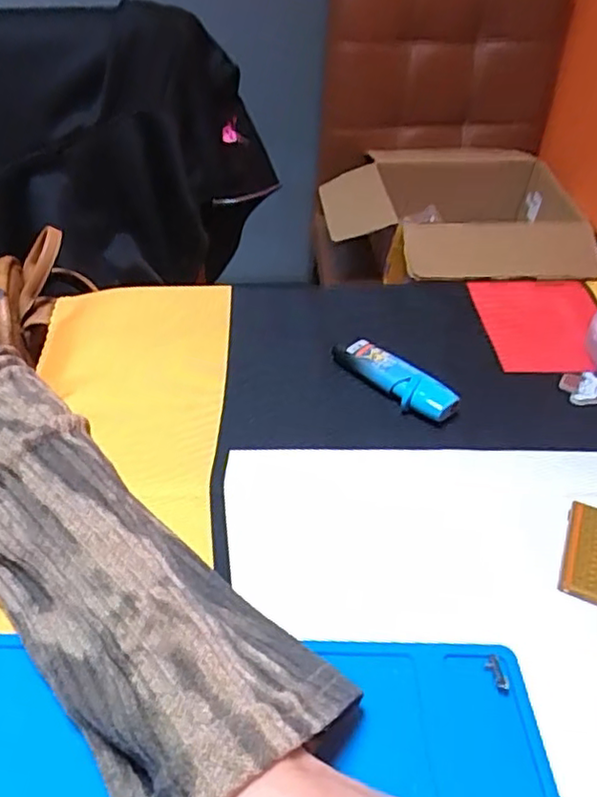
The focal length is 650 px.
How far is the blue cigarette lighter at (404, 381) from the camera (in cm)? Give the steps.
Endpoints: (337, 346), (447, 419)
True size ~ 7.9 cm
Size in the image = sqrt((447 - 337)**2 + (419 - 346)**2) = 132 px
Distance from the camera = focal length * true size / size in the image = 650 * 7.9 / 132 = 38.9 cm
